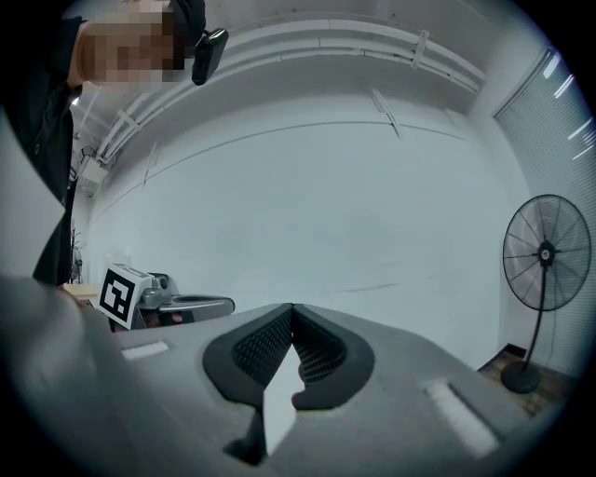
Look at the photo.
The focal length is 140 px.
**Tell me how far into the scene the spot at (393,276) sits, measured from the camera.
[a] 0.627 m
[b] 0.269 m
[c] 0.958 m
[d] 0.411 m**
a

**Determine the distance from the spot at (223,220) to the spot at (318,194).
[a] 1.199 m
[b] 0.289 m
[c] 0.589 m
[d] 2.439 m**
c

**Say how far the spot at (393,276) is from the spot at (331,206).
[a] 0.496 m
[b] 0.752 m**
a

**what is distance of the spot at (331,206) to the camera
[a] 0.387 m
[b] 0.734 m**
b

